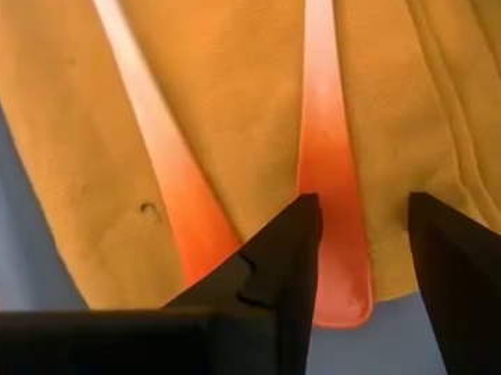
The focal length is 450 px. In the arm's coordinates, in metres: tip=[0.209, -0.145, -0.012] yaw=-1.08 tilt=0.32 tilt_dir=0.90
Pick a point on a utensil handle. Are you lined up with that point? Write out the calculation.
Utensil handle: at (322, 125)
Where the gripper would land: (358, 203)
Offset right in the picture ≈ -0.009 m
Offset up in the picture ≈ 0.019 m
Picture right, in the arm's axes = (cos(yaw), sin(yaw)) = (cos(-1.08), sin(-1.08)) = (0.471, -0.882)
Picture up, in the arm's axes = (-sin(yaw), cos(yaw)) = (0.882, 0.471)
Move = offset right × picture right + offset up × picture up = -0.009 × (0.471, -0.882) + 0.019 × (0.882, 0.471) = (0.013, 0.017) m
Goal = tip + move = (0.209, -0.145) + (0.013, 0.017) = (0.222, -0.128) m
Length of the move = √(0.013² + 0.017²) = 0.021 m
Lined up (within 0.02 m)? 0.021 ≥ 0.02, so no
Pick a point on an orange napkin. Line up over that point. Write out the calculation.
Orange napkin: at (215, 40)
Where the gripper would land: (358, 203)
Offset right in the picture ≈ -0.039 m
Offset up in the picture ≈ 0.042 m
Picture right, in the arm's axes = (cos(yaw), sin(yaw)) = (cos(-1.08), sin(-1.08)) = (0.471, -0.882)
Picture up, in the arm's axes = (-sin(yaw), cos(yaw)) = (0.882, 0.471)
Move = offset right × picture right + offset up × picture up = -0.039 × (0.471, -0.882) + 0.042 × (0.882, 0.471) = (0.019, 0.054) m
Goal = tip + move = (0.209, -0.145) + (0.019, 0.054) = (0.228, -0.091) m
Length of the move = √(0.019² + 0.054²) = 0.057 m
Lined up before moving (within 0.02 m)? 0.057 ≥ 0.02, so no
